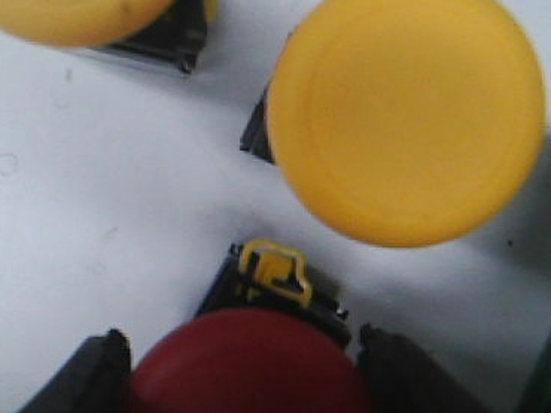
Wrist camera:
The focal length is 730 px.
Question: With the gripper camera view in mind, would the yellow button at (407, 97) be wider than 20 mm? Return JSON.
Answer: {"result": true}

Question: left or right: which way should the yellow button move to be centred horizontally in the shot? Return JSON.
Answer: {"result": "left"}

